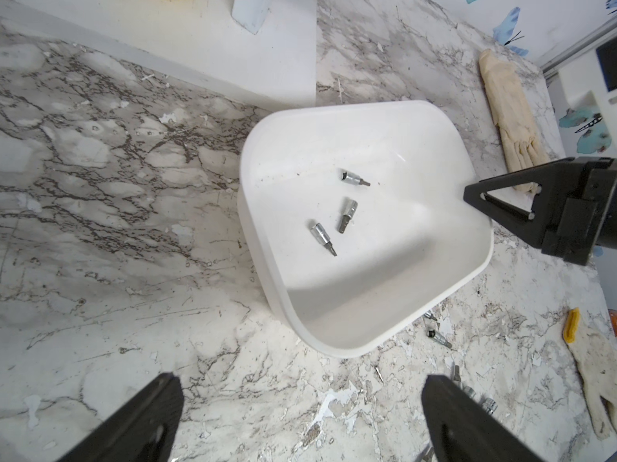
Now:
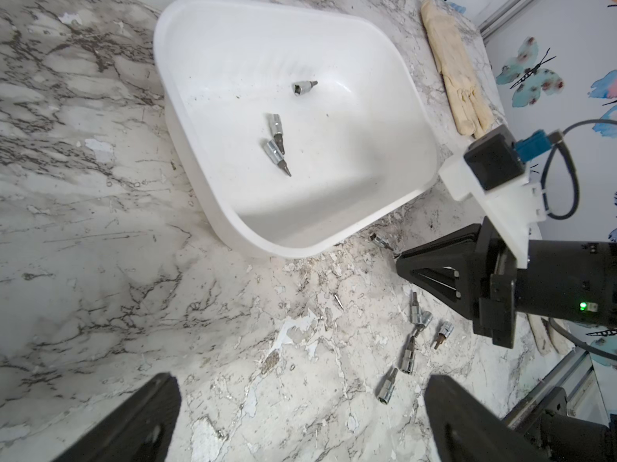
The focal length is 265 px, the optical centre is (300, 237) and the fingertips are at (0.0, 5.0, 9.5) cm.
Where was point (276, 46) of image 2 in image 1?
[337, 132]
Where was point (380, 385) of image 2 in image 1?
out of view
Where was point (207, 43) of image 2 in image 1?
[279, 140]
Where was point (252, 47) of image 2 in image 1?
[316, 136]
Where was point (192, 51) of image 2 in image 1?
[265, 148]
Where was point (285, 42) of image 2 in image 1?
[346, 128]
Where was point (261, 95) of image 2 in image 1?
[318, 169]
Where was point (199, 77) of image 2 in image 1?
[267, 162]
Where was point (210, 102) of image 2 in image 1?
[274, 181]
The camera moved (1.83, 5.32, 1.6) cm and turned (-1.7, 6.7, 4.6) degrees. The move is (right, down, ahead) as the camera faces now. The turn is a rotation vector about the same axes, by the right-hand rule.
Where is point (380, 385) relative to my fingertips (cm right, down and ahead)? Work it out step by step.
In image 1: out of view, so can't triangulate
Estimated depth ≈ 25.2 cm
Right of the camera ≈ 7.6 cm
Down from the camera ≈ 13.3 cm
Offset = (right, down, depth) - fingertips = (7.6, 13.3, 25.2) - (0.0, 5.0, 9.5) = (7.6, 8.3, 15.7) cm
If I closed now, would that point be between the fingertips? no
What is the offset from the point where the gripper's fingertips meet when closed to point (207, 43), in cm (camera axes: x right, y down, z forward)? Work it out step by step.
In image 1: (279, 140)
Lens distortion: small
Without the rotation = (279, 140) rotated by (1.7, -6.7, -4.6) degrees = (239, 132)
Parallax in y = 132 - 43 = 89 px
Pixels from centre = 132 - 237 = -105 px
Depth = (focal length × move down - pixels from centre × move ahead) / parallax = (265 × 5.32 - (-105) × 1.6) / 89 = (1409.8 - (-168)) / 89 = 1577.8 / 89 = 17.7 cm
Right of the camera ≈ -6.3 cm
Down from the camera ≈ -12.2 cm
Offset = (right, down, depth) - fingertips = (-6.3, -12.2, 17.7) - (0.0, 5.0, 9.5) = (-6.3, -17.2, 8.2) cm
If I closed now, would that point be between the fingertips? no
